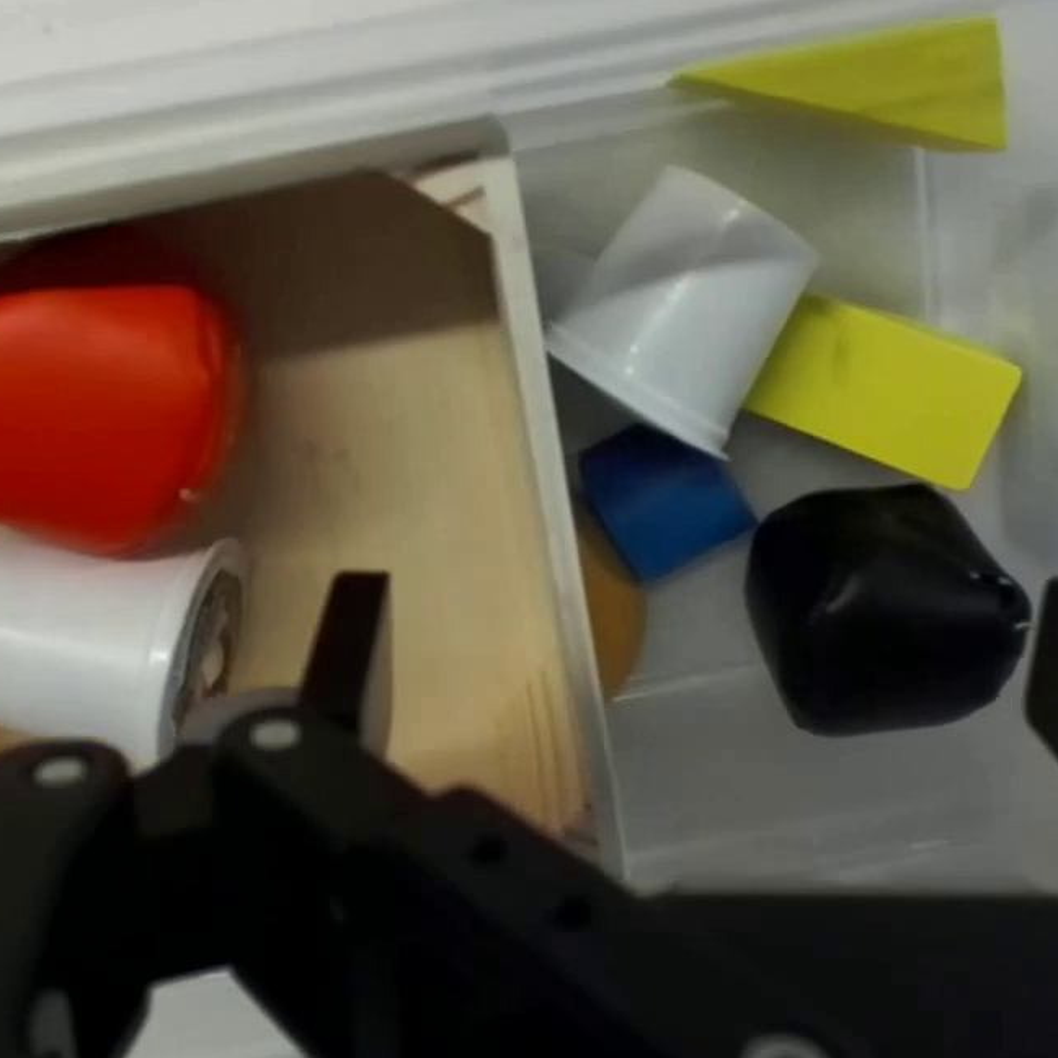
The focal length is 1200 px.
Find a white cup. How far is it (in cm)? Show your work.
Location: (665, 325)
Opposite edges: (624, 403), (753, 207)
Size in the image = sqrt((753 - 624)^2 + (403 - 207)^2) = 235 px
Real size ≈ 4.5 cm
Distance from the camera = focal length * real size / size in the image = 1200 * 4.5 / 235 = 23.0 cm
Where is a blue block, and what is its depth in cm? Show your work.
Location: (673, 513)
Opposite edges: (629, 429), (696, 558)
Size in the image = sqrt((696 - 629)^2 + (558 - 429)^2) = 145 px
Real size ≈ 3.4 cm
Distance from the camera = focal length * real size / size in the image = 1200 * 3.4 / 145 = 28.1 cm
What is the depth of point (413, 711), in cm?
26.1
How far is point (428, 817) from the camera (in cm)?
9.5
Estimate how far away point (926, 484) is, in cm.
27.1
